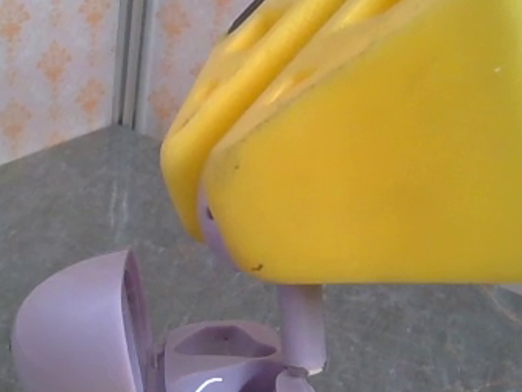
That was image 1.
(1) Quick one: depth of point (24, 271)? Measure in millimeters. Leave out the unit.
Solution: 559
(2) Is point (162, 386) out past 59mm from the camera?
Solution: yes
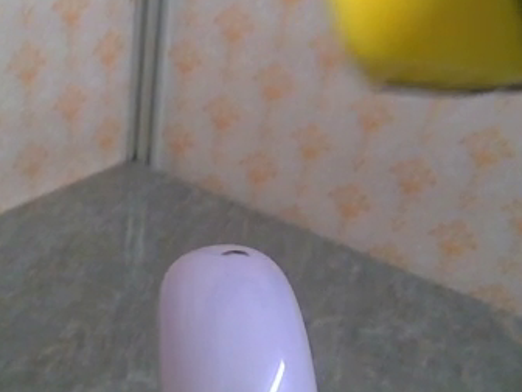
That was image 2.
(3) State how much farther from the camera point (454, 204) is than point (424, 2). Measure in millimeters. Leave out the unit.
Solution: 624
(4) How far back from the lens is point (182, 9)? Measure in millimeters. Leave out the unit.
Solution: 858
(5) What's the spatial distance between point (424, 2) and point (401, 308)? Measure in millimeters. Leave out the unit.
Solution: 582
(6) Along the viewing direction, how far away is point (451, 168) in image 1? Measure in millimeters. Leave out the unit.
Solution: 59
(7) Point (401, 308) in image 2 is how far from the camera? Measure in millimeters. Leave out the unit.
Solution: 675
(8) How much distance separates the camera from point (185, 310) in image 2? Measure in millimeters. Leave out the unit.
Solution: 75
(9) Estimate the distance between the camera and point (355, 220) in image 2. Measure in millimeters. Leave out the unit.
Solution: 826
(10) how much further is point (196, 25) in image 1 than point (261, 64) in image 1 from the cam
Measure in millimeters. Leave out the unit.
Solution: 764
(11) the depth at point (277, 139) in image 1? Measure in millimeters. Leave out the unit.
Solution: 62
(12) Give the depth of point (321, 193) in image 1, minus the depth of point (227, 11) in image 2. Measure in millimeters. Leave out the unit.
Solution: -762
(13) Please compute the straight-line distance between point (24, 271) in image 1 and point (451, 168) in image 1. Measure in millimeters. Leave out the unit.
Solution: 559
